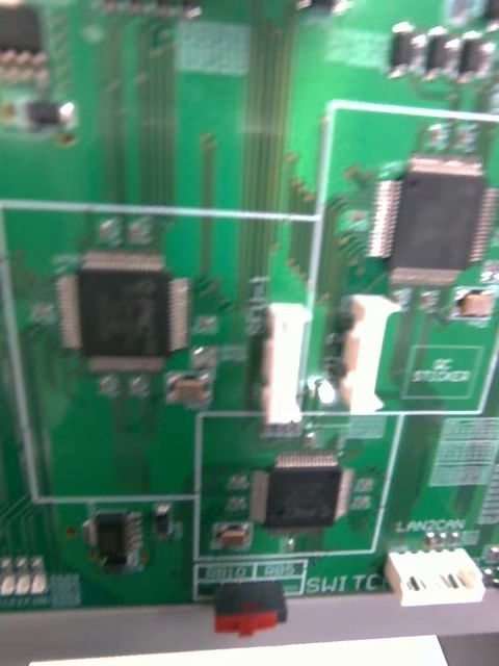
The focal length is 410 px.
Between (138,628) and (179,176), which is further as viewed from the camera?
(138,628)

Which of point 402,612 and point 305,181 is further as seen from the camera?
point 402,612

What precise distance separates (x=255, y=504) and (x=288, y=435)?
0.45 inches

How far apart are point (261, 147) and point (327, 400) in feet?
0.099

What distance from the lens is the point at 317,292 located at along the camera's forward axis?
0.152ft

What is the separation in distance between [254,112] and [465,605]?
80 mm

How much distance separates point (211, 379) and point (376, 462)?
26mm

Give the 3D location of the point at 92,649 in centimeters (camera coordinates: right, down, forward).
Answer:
(-2.3, 4.8, 6.2)

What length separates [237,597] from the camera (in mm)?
57

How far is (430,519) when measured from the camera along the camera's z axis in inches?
2.34

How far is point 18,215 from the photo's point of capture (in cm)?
4.1

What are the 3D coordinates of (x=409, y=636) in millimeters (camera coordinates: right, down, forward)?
(28, 51, 68)

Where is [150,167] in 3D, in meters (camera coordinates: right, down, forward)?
(-0.009, -0.017, 0.040)

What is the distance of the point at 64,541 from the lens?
0.054 metres

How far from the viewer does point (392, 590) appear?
2.51 inches

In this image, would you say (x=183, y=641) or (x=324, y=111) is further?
(x=183, y=641)

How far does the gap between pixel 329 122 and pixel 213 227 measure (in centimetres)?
1.6

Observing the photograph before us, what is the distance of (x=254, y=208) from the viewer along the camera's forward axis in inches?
1.68

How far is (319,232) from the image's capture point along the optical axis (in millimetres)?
44

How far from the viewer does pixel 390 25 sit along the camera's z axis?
3.8 centimetres

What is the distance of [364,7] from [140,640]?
3.37 inches
